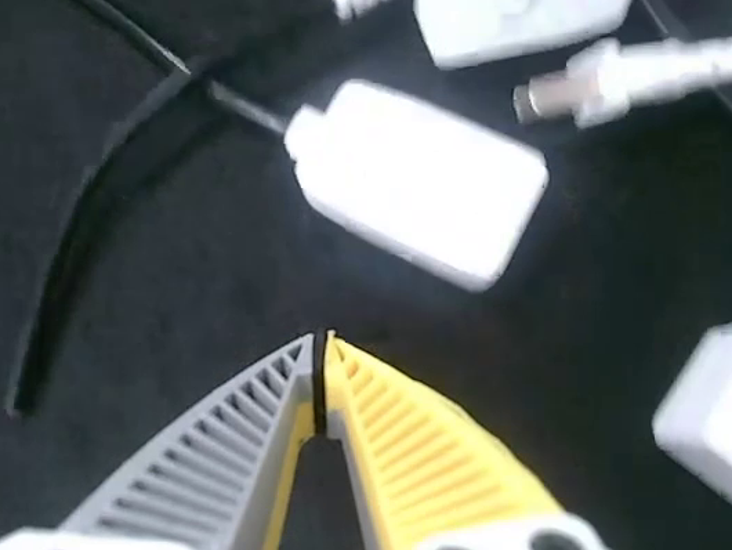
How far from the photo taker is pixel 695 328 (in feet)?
0.480

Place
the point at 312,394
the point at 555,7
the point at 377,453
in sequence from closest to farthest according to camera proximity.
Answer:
the point at 377,453 < the point at 312,394 < the point at 555,7

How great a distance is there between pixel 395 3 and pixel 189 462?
125 millimetres

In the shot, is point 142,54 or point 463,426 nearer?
point 463,426

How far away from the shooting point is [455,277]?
0.141 m

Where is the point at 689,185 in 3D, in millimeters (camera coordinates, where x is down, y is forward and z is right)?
(-21, 152, 78)

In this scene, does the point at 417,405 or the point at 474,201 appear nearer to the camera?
the point at 417,405

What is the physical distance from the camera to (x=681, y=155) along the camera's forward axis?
154 millimetres

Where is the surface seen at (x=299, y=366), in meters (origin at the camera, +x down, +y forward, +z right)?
(0.017, 0.116, -0.012)

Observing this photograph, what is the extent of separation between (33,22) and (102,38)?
0.020m

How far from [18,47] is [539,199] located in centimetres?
14.0

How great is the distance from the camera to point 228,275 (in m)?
0.150

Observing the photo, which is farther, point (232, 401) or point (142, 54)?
point (142, 54)

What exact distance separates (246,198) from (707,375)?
10.8 cm

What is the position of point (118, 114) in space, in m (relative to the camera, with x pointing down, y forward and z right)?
(-0.041, 0.158, -0.063)

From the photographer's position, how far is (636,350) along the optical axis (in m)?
0.146

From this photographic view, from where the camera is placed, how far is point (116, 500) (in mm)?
85

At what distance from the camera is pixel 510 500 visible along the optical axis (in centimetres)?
8.5

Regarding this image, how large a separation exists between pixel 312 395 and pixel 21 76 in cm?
11.7

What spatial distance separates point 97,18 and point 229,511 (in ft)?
0.453

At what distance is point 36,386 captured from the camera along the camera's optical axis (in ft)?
0.482

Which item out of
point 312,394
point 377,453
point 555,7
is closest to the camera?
point 377,453

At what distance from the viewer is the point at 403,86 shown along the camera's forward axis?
158 mm
